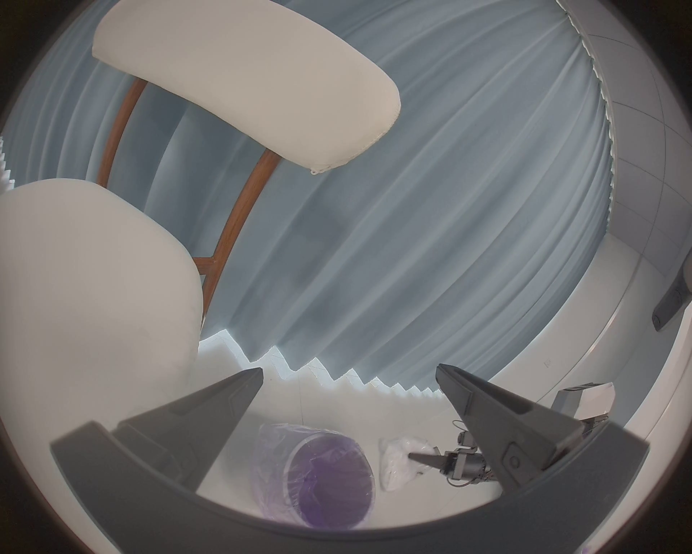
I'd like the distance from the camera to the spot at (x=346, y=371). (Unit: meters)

Depth: 0.747 meters.

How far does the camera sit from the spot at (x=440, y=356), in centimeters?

It's roughly 92.6 centimeters from the lens.

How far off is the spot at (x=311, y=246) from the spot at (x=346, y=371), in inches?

Estimated: 22.5 inches.

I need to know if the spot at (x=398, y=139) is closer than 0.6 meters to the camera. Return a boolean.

true

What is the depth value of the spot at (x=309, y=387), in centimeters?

Maybe 68.9 centimeters.

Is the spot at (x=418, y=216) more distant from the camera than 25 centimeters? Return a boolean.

true

